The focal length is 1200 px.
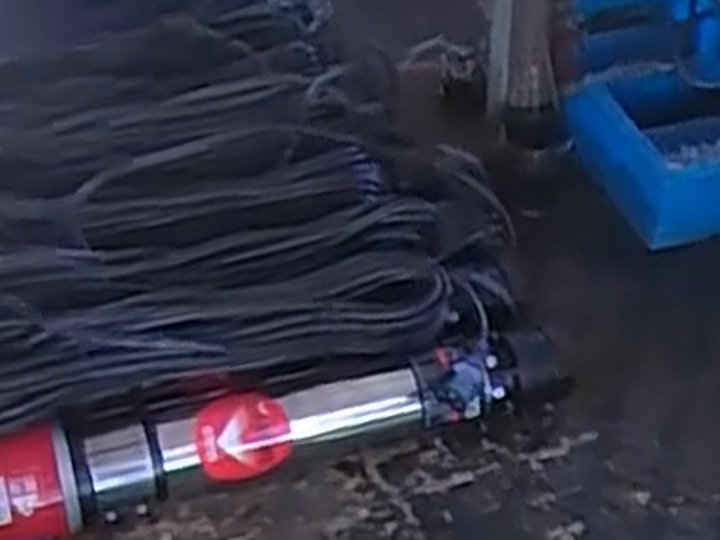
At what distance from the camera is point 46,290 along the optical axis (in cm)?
76.3

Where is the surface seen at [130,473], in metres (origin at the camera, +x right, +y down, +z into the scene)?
(-0.148, 0.131, 0.769)

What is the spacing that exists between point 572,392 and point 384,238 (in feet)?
0.579

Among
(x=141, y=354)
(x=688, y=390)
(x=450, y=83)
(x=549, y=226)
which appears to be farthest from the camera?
(x=450, y=83)

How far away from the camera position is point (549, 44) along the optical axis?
1015 millimetres

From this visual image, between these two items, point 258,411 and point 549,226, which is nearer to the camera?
point 258,411

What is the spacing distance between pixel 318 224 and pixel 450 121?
0.345 m

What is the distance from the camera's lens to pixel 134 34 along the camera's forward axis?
1.060 meters

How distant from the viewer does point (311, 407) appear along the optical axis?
811 mm

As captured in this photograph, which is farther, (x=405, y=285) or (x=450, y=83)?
(x=450, y=83)

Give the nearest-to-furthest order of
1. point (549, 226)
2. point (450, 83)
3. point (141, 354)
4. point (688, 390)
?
point (141, 354) → point (688, 390) → point (549, 226) → point (450, 83)

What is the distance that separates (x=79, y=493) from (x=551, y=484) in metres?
0.323

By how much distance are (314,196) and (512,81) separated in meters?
0.280

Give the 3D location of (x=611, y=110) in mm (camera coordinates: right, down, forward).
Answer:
(223, -141, 1063)

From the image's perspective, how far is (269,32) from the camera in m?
1.099

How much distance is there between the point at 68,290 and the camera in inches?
30.41

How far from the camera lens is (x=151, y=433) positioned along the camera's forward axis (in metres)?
0.767

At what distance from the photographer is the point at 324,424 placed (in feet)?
2.680

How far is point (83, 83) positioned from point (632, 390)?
0.506 metres

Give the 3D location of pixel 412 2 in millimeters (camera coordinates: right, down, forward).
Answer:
(48, -244, 1096)

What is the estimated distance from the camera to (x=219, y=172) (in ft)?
2.991

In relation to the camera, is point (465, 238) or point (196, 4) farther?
point (196, 4)

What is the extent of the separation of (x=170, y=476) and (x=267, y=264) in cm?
16.0
